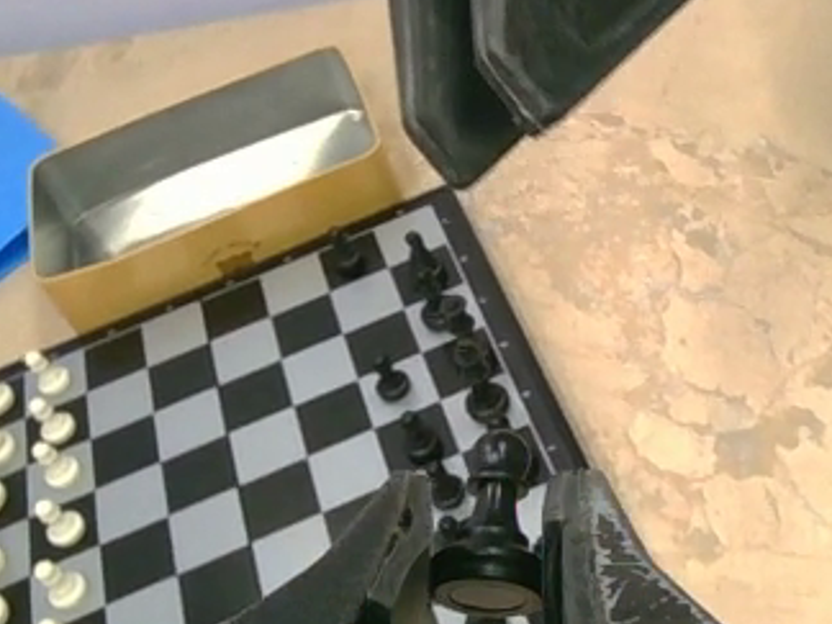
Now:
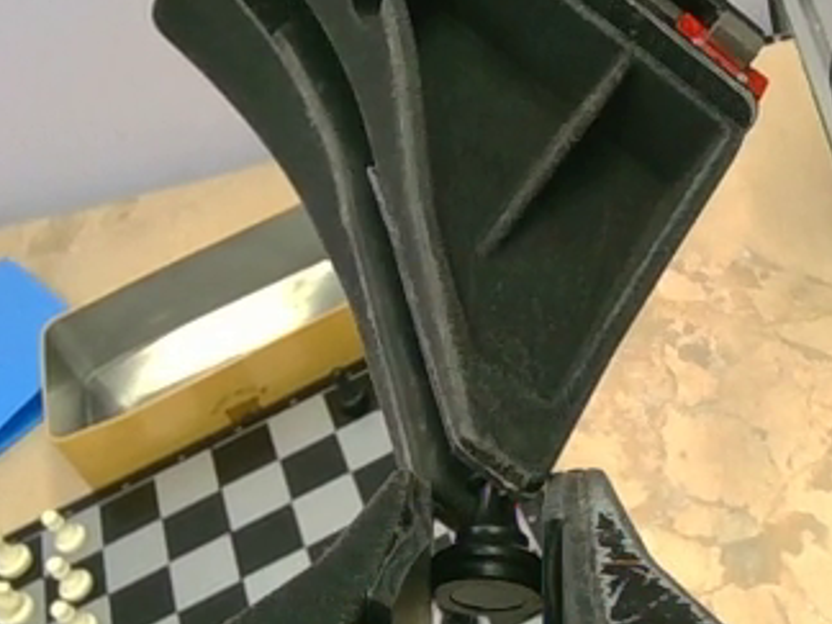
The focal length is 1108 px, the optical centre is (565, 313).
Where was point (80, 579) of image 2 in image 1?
[63, 422]
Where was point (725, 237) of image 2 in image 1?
[741, 122]
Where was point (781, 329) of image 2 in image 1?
[793, 222]
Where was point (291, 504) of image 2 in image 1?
[280, 362]
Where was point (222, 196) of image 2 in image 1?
[220, 43]
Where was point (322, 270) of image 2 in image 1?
[322, 127]
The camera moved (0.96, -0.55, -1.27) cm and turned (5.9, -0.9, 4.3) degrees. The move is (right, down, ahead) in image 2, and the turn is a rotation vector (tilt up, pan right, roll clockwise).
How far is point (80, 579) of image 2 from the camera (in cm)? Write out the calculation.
In image 1: (63, 422)
Lens distortion: small
Without the rotation = (63, 422) rotated by (-5.9, 0.9, -4.3) degrees = (89, 575)
Disparity in x = 89 − 80 = 9 px, too small to triangulate
Depth ≈ 53.1 cm
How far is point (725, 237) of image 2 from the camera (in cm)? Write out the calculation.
In image 1: (741, 122)
Lens distortion: small
Without the rotation = (741, 122) rotated by (-5.9, 0.9, -4.3) degrees = (746, 224)
Disparity in x = 746 − 725 = 21 px
Pixels from centre = 746 − 565 = 181 px
Depth = (focal length × move right − pixels from centre × move ahead) / disparity = (1108 × 0.96 − 181 × (-1.27)) / 21 = (1063.68 − (-229.87)) / 21 = 1293.55 / 21 = 61.6 cm
